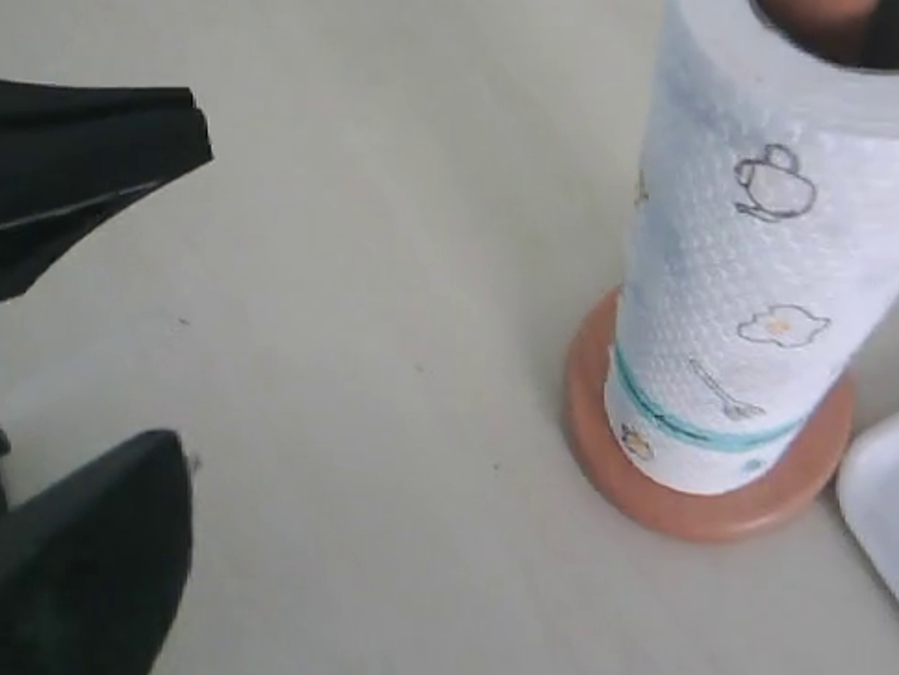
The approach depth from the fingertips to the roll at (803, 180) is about 7.2 cm.
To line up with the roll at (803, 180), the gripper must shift right.
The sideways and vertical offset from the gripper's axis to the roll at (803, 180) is 4.7 cm right and 2.3 cm up.
